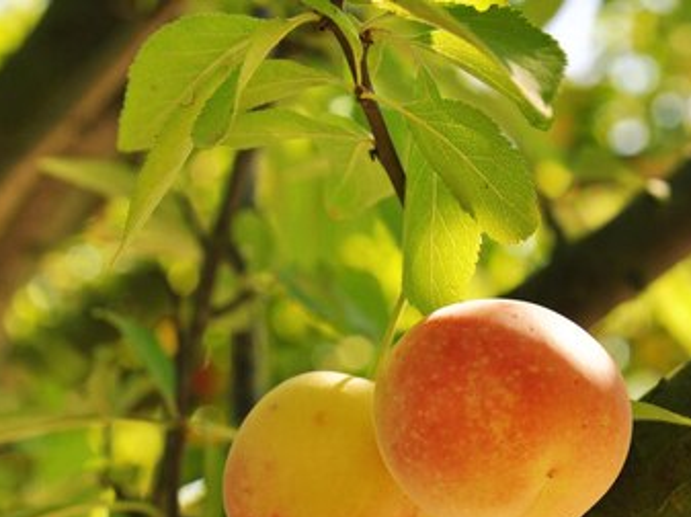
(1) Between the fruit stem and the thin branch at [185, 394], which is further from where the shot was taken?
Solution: The thin branch.
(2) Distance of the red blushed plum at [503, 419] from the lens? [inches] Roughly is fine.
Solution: 13 inches.
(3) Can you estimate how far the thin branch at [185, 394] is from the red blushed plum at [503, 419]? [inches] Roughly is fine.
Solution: 6 inches.
